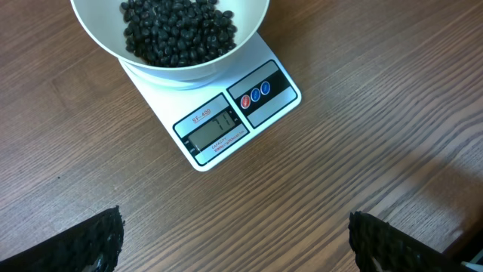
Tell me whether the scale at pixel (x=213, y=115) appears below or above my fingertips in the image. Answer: The scale at pixel (x=213, y=115) appears above the fingertips in the image.
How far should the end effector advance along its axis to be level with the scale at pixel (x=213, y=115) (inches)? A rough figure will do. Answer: 7 in ahead.
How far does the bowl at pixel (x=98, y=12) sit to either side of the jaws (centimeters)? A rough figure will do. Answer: 13 cm to the left to line up with the bowl at pixel (x=98, y=12).
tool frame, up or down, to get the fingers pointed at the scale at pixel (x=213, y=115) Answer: For pointing at the scale at pixel (x=213, y=115), the required vertical shift in gripper coordinates is down.
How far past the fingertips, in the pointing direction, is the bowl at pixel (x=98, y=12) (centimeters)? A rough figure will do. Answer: Still 17 cm.
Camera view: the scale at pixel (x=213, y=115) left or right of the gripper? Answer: For the scale at pixel (x=213, y=115), it's left.
